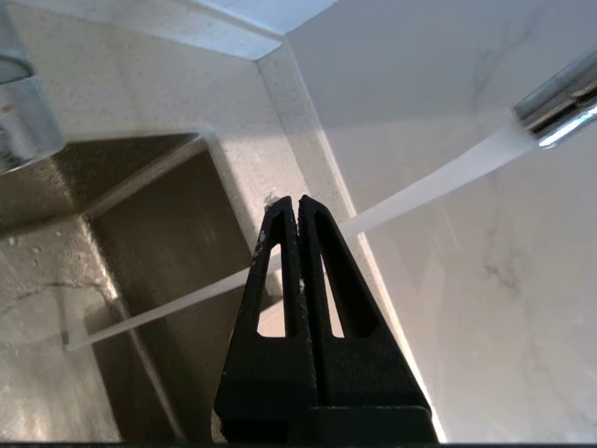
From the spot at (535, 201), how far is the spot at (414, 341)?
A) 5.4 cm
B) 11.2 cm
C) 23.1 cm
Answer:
C)
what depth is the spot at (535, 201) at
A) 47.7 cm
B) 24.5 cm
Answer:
A)
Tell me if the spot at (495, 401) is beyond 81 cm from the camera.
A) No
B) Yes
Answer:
A)
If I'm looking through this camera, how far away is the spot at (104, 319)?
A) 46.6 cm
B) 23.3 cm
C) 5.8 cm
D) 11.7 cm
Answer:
A)
